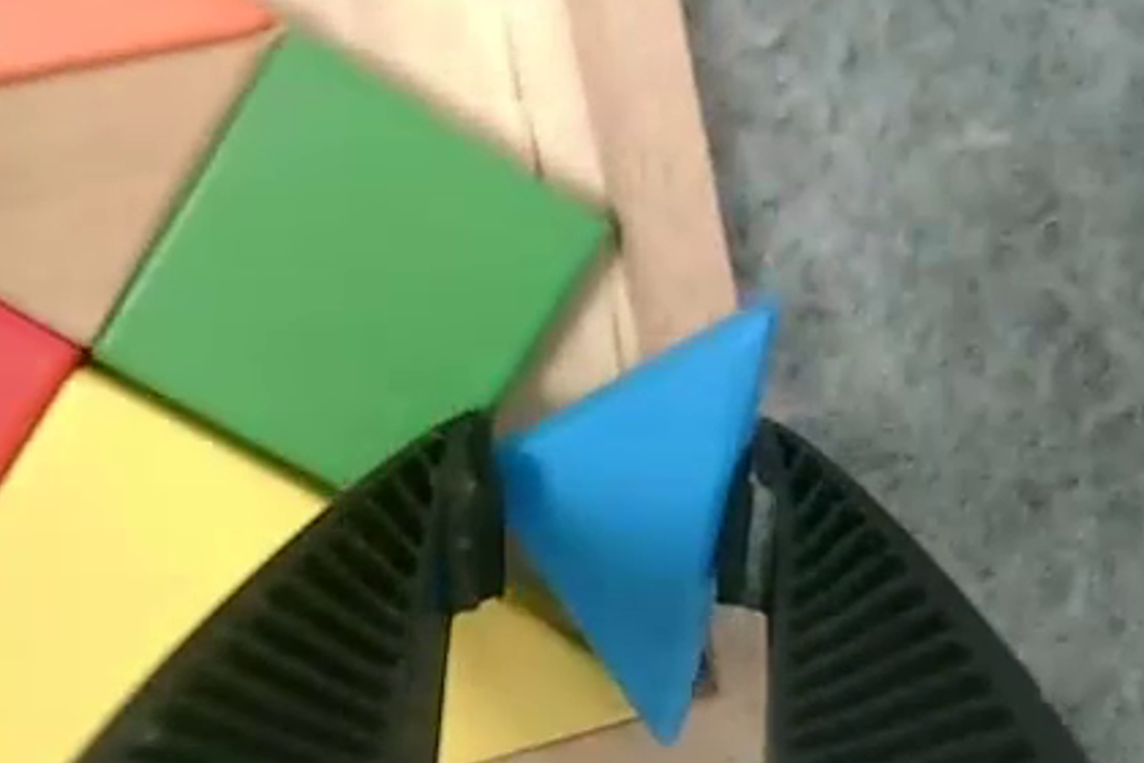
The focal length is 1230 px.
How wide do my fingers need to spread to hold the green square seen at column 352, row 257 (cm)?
4.2 centimeters.

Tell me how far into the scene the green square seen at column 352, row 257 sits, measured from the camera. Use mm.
140 millimeters.

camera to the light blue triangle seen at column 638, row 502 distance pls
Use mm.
122 millimeters.

